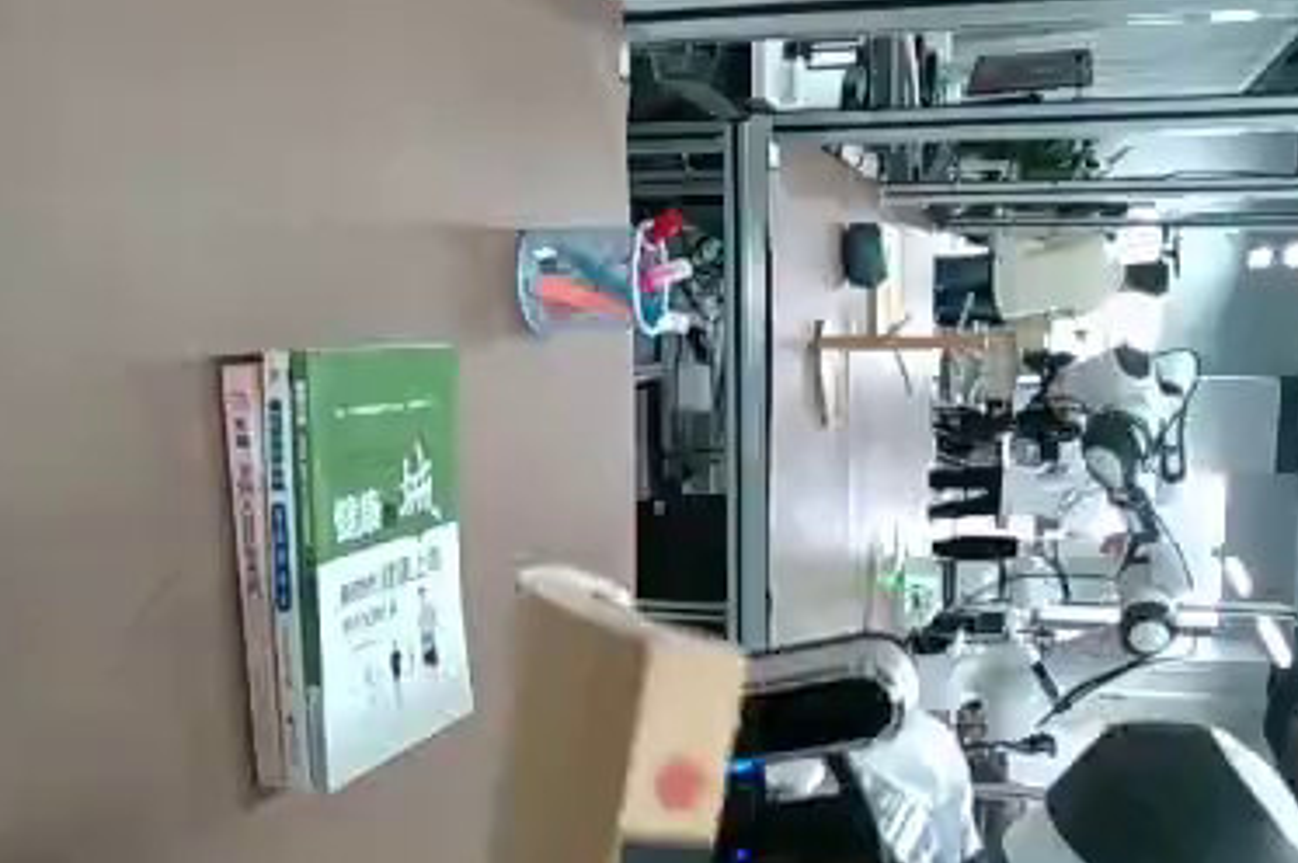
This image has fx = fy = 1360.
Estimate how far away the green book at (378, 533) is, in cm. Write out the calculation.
True span ~ 23.5 cm
Opposite edges: (369, 350), (390, 757)
Span in pixels = sqrt((390 - 369)**2 + (757 - 350)**2) = 408 px
Depth = focal length * true span / span in pixels = 1360 * 23.5 / 408 = 78.3 cm
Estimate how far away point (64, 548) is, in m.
0.584
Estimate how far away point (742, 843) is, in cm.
28.9
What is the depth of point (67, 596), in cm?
58.8
